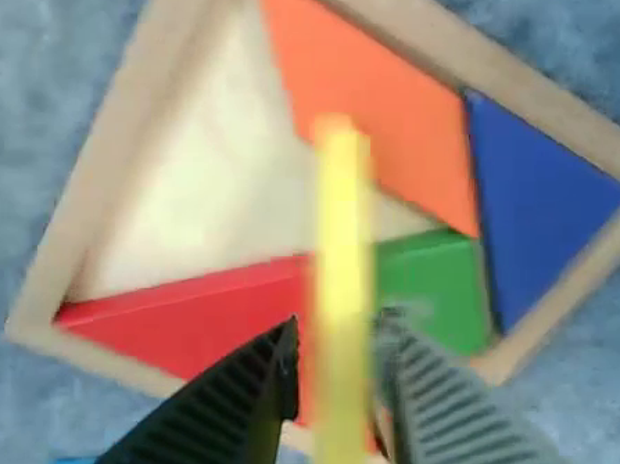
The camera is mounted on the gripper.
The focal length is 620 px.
Could you estimate how far pixel (65, 176) is from the camera?
Roughly 14.9 cm.
Estimate the camera's range to pixel (339, 35).
Estimated at 12.4 cm.
what is distance of the tray near (128, 108) to the camera
Its depth is about 13.3 cm.
Distance from camera to pixel (598, 309): does it exceed 8.9 cm? (yes/no)
Yes
How far away from the viewer does pixel (194, 89) sit?
Its depth is about 13.7 cm.
Tell me the distance from the camera to pixel (11, 439).
18.9 cm, roughly.
What depth does the camera see pixel (404, 190) at?
Roughly 14.0 cm.
Pixel (351, 359) is how far from the camera?
12.4 cm, roughly.
